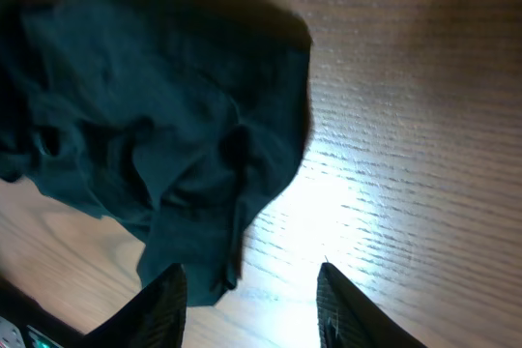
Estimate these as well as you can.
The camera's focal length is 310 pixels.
For the tool tip to get to the black garment at (130, 101), move it 2.6 inches left, 1.4 inches up and 3.8 inches forward.
